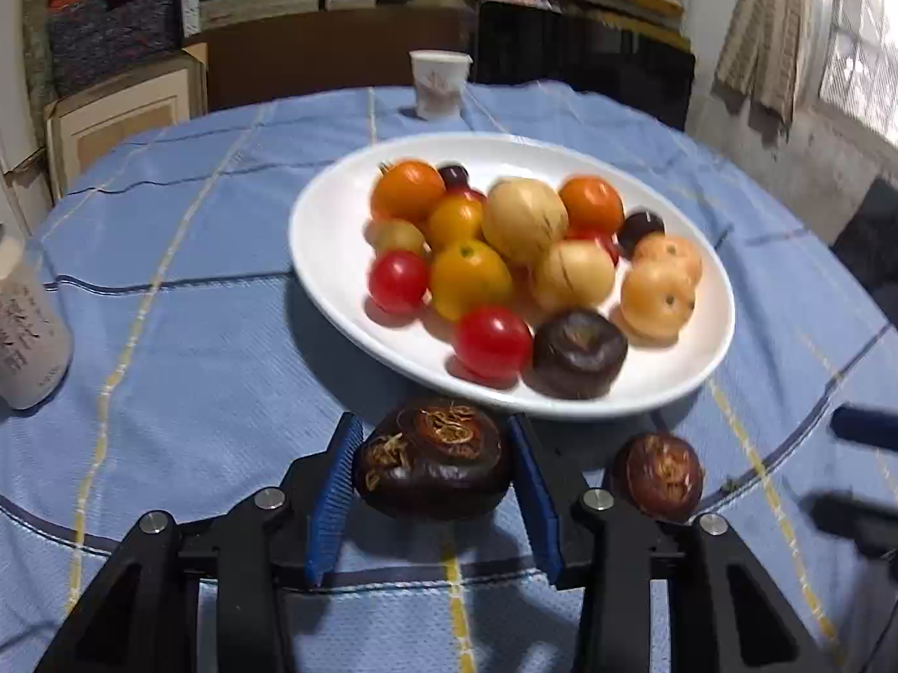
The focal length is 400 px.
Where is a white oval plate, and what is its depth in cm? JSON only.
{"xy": [319, 235], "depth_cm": 19.9}
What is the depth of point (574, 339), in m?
0.153
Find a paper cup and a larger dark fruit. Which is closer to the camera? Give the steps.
Paper cup: at (439, 83), depth ≈ 40.2 cm
Larger dark fruit: at (432, 466), depth ≈ 9.9 cm
Compare the depths: 9.9 < 40.2
Answer: larger dark fruit
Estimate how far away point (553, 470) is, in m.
0.093
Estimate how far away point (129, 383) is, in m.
0.156
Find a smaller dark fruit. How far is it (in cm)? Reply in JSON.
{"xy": [660, 476], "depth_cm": 12.2}
